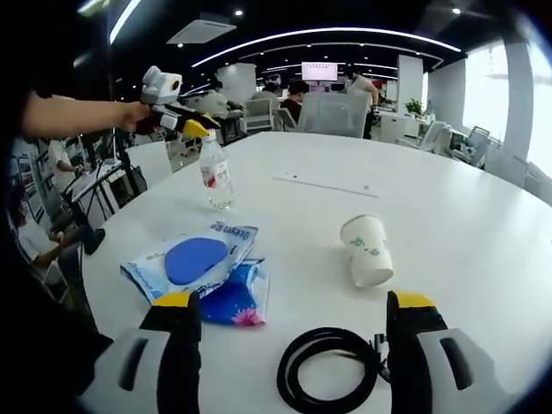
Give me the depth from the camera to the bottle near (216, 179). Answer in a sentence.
The distance from the camera to the bottle near (216, 179) is 0.372 meters.
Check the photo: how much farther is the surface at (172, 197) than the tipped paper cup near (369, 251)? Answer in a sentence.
Compared with the tipped paper cup near (369, 251), the surface at (172, 197) is farther from the lens by 0.307 meters.
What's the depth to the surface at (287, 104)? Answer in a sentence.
From the lens, the surface at (287, 104) is about 2.033 meters away.
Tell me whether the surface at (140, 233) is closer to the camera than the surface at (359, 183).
Yes
